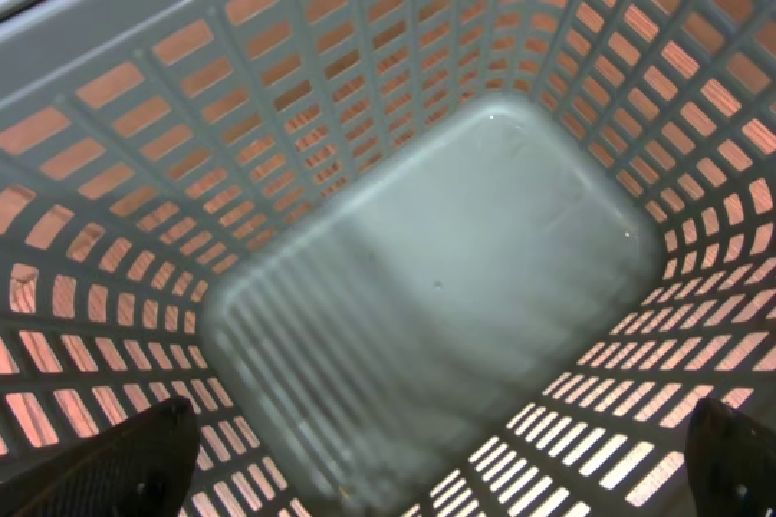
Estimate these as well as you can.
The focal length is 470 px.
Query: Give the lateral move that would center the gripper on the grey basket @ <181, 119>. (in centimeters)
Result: left: 13.1 cm
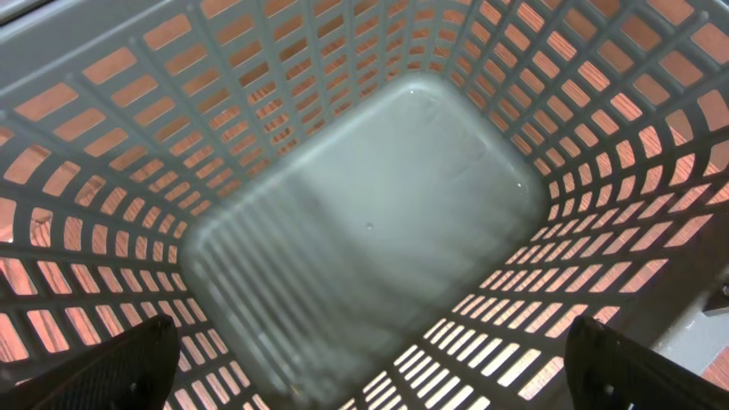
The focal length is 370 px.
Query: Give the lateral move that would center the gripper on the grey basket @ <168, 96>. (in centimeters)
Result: left: 13.1 cm
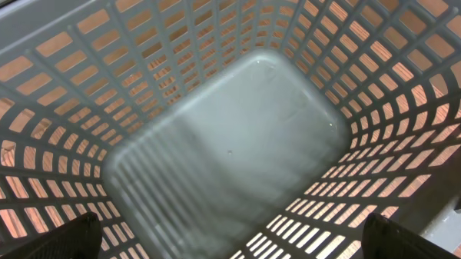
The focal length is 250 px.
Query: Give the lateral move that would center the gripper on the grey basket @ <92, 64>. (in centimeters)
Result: left: 13.1 cm
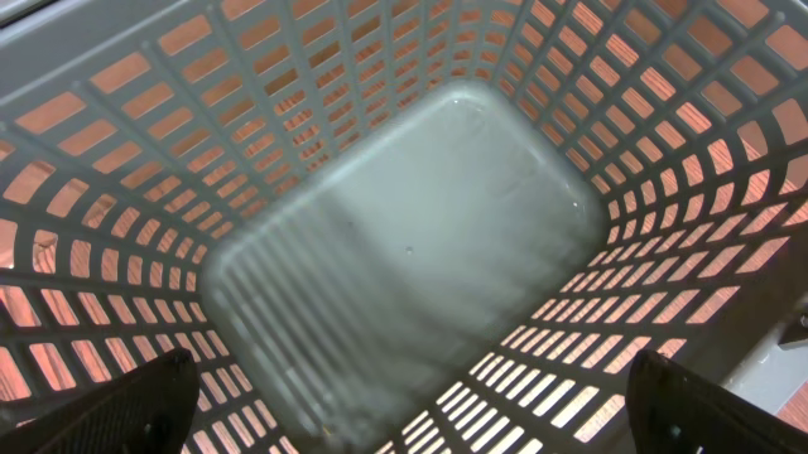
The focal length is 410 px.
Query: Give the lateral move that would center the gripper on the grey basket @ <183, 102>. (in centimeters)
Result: left: 13.1 cm
